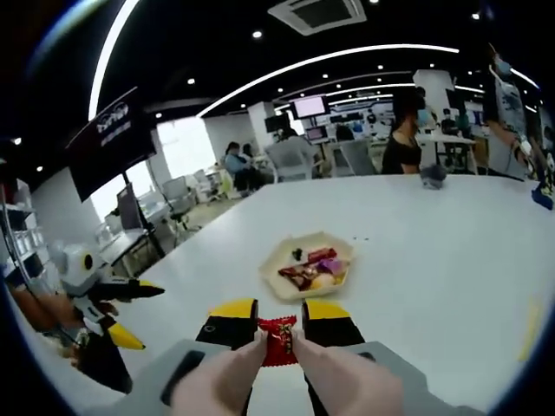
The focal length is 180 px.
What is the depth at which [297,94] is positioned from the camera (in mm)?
5415

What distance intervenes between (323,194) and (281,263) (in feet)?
1.545

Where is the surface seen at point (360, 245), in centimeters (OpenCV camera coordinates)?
(20.1, 7.8, 42.9)

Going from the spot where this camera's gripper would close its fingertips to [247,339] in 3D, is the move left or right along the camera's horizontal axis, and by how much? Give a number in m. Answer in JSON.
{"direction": "left", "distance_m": 0.025}

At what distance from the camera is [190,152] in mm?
4723

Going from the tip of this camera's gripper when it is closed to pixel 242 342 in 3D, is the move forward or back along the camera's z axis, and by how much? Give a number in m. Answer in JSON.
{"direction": "back", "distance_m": 0.068}

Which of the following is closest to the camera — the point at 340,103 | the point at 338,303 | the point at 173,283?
the point at 338,303

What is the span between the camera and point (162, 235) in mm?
2395

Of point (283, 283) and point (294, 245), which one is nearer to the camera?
point (283, 283)

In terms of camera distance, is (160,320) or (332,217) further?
(332,217)

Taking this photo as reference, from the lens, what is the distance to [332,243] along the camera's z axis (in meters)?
0.441

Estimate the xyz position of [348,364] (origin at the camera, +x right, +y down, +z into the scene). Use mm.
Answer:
(22, 49, 42)

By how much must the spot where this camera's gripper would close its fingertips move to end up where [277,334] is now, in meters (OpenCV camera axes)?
(-0.013, 0.024, -0.025)

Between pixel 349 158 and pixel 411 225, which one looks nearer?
pixel 411 225

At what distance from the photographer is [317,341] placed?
0.204 ft

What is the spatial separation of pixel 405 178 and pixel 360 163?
0.449 meters

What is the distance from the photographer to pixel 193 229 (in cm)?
285.8

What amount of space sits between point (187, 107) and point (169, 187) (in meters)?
3.033

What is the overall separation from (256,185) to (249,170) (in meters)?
0.262

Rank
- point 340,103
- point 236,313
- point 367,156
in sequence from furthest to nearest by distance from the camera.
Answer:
point 340,103, point 367,156, point 236,313

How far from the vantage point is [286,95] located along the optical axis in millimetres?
5150

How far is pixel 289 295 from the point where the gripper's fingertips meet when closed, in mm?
221

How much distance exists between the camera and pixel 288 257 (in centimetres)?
45.7

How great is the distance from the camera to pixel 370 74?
3.511 m

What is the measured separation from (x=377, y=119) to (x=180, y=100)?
18.661 ft

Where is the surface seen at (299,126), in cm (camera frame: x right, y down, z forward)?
(52.0, -244.4, 463.5)

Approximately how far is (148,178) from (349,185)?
4.840 metres
